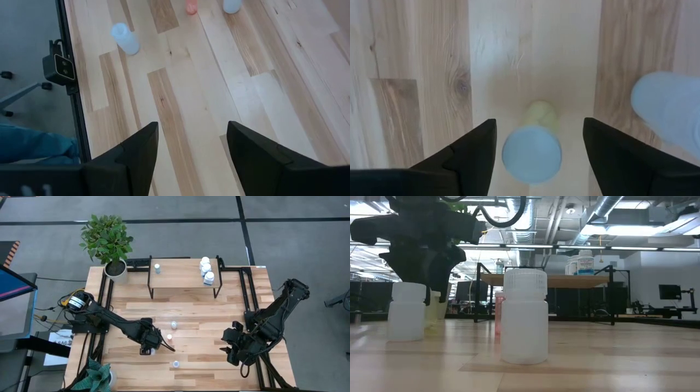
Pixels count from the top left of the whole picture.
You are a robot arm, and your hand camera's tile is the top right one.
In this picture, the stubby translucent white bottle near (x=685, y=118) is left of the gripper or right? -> Going by the photo, right.
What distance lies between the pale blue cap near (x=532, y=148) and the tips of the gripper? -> The gap is 2.1 cm.
